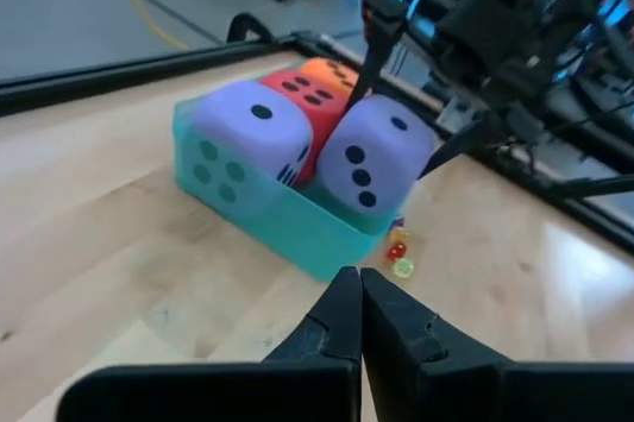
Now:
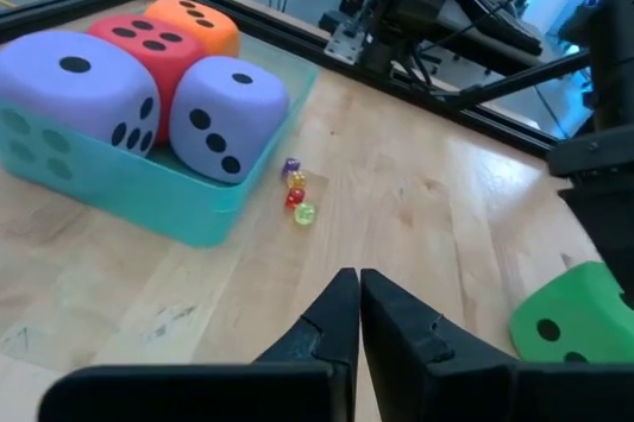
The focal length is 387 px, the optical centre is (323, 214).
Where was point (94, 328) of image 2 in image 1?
[217, 324]
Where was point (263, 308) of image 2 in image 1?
hidden
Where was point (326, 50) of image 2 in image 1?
[438, 120]
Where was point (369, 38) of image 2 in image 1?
[479, 115]
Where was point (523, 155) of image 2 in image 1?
[628, 256]
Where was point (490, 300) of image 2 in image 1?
hidden
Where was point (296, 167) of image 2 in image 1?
[401, 223]
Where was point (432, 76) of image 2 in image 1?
[537, 160]
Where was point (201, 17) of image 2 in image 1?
[344, 78]
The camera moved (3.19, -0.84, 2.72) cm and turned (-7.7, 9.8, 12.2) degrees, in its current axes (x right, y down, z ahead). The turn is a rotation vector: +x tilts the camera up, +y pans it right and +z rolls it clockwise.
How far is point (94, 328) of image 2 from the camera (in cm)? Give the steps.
In image 1: (217, 324)
Lens distortion: small
Without the rotation = (217, 324) rotated by (7.7, -9.8, -12.2) degrees = (169, 302)
Disparity in x = 169 - 94 = 75 px
Pixels from centre = 169 - 323 = -154 px
Depth = (focal length * move right - pixels from centre * move ahead) / disparity = (387 * 3.19 - (-154) * 2.72) / 75 = (1234.53 - (-418.88)) / 75 = 1653.41 / 75 = 22.0 cm
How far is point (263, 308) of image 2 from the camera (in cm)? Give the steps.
In image 1: hidden, so can't triangulate
Depth by eye ~ 26.1 cm
